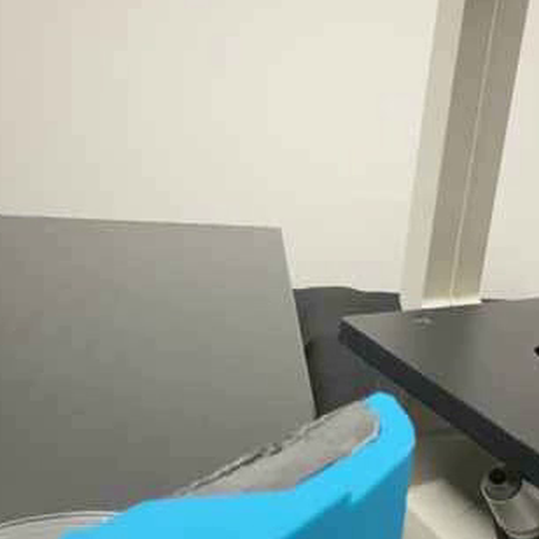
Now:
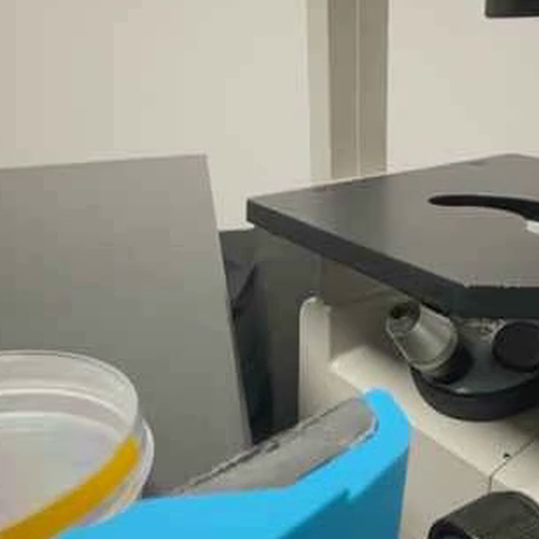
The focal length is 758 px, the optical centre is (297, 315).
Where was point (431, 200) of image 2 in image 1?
[538, 350]
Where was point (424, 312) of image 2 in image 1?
[526, 485]
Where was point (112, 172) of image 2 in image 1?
[189, 239]
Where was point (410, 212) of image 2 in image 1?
[512, 361]
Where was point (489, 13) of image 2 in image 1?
out of view
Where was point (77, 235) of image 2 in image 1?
[158, 321]
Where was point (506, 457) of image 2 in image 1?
out of view
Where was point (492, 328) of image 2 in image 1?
out of view
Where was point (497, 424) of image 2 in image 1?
out of view
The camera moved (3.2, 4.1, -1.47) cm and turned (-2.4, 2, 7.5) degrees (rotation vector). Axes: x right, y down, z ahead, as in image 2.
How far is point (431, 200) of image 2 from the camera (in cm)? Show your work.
In image 1: (538, 350)
Lens distortion: small
With the camera's turn undone = (538, 350) rotated by (2.4, -2, -7.5) degrees = (510, 288)
Shift in y = 288 − 200 = 88 px
Pixels from centre = 288 − 315 = -27 px
Depth = (focal length × move down − pixels from centre × move ahead) / shift = (758 × 4.1 − (-27) × (-1.47)) / 88 = (3107.8 − 39.69) / 88 = 3068.11 / 88 = 34.9 cm
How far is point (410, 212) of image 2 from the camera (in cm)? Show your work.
In image 1: (512, 361)
Lens distortion: small
With the camera's turn undone = (512, 361) rotated by (2.4, -2, -7.5) degrees = (486, 303)
Shift in y = 303 − 212 = 91 px
Pixels from centre = 303 − 315 = -12 px
Depth = (focal length × move down − pixels from centre × move ahead) / shift = (758 × 4.1 − (-12) × (-1.47)) / 91 = (3107.8 − 17.64) / 91 = 3090.16 / 91 = 34.0 cm
